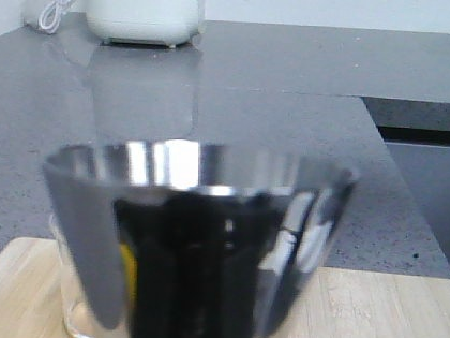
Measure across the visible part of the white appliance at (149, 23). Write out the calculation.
Actual span ≈ 21.1 cm
Edges: (88, 23), (203, 23)
Span in pixels = 203 - 88 = 115 px
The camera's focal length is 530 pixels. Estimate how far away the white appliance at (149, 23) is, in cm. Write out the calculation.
Depth = focal length · actual span / span in pixels = 530 · 21.1 / 115 = 97.2 cm
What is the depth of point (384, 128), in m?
0.76
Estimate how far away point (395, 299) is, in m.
0.30
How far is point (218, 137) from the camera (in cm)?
57.6
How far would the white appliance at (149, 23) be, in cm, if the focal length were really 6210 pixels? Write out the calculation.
Depth = focal length · actual span / span in pixels = 6210 · 21.1 / 115 = 1139.4 cm
